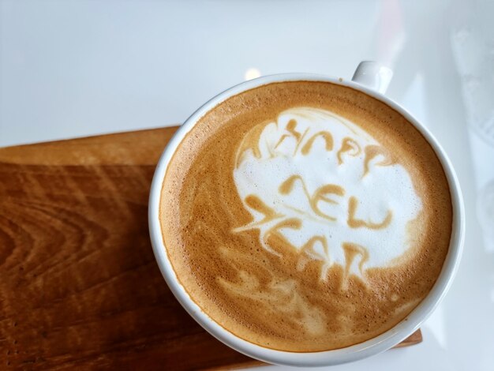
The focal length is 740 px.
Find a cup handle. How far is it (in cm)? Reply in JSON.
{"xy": [373, 76], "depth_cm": 27.0}
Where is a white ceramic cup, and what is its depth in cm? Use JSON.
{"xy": [393, 336], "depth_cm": 23.1}
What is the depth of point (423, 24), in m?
0.337
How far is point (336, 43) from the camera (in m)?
0.333
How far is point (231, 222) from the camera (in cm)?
24.7
